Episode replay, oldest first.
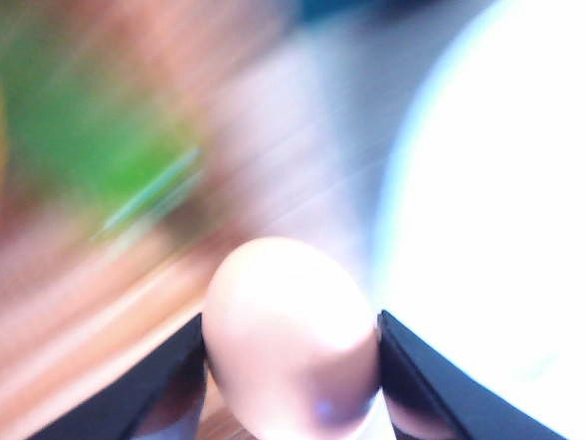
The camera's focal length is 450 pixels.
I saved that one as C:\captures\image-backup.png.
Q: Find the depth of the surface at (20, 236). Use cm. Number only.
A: 17.6
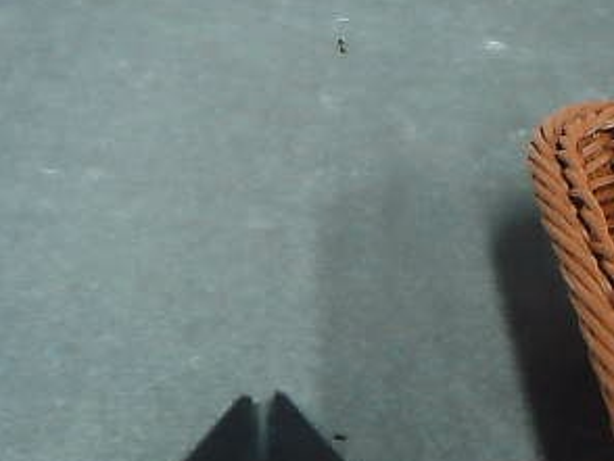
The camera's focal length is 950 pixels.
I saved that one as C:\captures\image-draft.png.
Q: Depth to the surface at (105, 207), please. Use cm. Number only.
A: 36.3
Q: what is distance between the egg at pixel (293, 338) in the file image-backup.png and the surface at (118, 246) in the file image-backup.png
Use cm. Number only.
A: 12.5
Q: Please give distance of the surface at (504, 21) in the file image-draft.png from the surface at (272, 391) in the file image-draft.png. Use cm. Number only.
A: 30.7
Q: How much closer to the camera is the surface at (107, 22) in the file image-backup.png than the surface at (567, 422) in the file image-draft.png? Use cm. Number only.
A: 10.9
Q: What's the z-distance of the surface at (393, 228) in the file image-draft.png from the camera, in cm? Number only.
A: 36.4
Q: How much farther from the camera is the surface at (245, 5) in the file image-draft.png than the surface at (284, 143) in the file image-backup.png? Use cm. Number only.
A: 29.9
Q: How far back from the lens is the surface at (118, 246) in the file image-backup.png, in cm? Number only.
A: 19.1
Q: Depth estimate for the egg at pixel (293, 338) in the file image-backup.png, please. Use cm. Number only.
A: 9.1
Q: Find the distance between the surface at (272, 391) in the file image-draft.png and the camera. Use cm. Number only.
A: 29.3
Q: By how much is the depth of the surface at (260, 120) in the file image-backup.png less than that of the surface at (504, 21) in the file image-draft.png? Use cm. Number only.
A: 30.7
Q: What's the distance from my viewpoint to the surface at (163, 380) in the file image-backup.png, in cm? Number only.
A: 8.5
